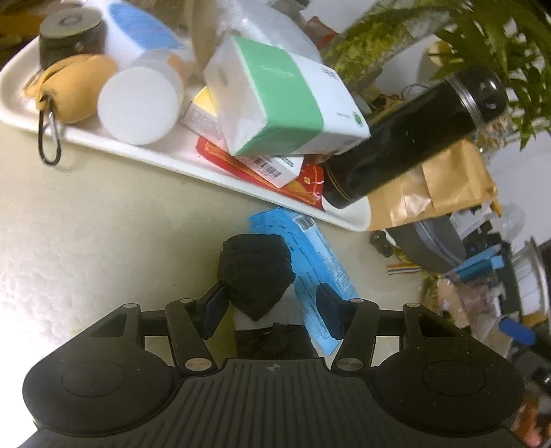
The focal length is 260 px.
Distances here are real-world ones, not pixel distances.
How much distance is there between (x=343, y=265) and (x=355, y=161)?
114 mm

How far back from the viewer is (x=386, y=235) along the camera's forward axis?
12.96 inches

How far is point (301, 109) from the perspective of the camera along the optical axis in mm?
161

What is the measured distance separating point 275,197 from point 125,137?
0.127 meters

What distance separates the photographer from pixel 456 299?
435 mm

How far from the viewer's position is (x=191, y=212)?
0.174 m

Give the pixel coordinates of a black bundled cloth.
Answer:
(256, 272)

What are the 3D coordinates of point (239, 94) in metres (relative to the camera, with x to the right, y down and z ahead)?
(-0.022, -0.088, 0.150)

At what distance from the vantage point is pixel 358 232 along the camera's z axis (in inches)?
12.59

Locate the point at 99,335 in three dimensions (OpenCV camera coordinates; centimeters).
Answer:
(-6.0, 3.6, 6.7)

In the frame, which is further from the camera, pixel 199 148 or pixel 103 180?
pixel 199 148

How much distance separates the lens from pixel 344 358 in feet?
0.205

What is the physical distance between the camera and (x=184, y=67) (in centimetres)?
15.0

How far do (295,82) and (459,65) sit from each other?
16.62 inches

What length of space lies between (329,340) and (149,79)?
0.225m

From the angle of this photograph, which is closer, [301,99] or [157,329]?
[157,329]

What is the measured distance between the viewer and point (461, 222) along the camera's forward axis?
0.481 meters

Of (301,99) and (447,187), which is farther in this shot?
(447,187)
